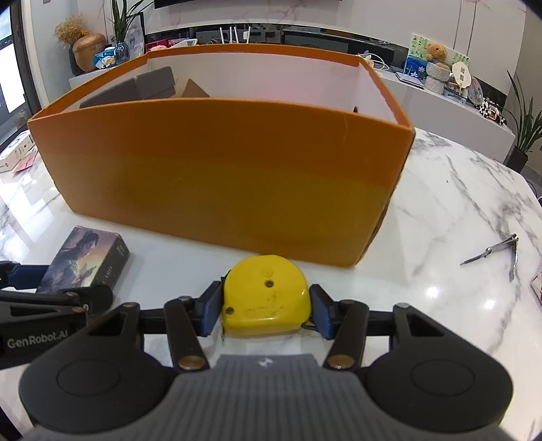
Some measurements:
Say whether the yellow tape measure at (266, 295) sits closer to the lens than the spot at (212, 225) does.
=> Yes
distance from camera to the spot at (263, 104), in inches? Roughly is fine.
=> 4
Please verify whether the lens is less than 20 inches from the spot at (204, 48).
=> Yes
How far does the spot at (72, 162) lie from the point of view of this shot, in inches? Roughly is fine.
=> 6
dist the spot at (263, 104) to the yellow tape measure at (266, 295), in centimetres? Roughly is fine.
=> 9
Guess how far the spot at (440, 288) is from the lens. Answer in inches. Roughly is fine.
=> 7
